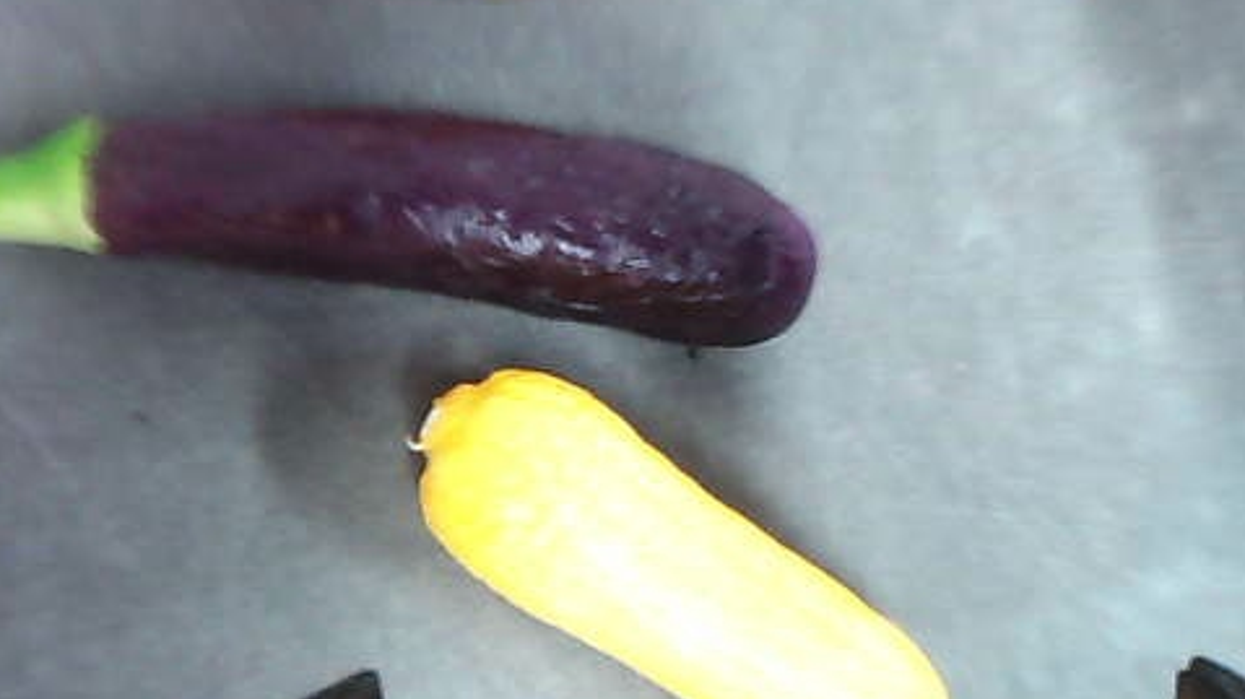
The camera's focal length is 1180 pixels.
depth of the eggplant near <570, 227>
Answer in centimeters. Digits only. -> 24.4
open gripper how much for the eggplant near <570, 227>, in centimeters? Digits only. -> 3.6
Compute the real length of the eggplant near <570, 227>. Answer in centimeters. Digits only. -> 15.9
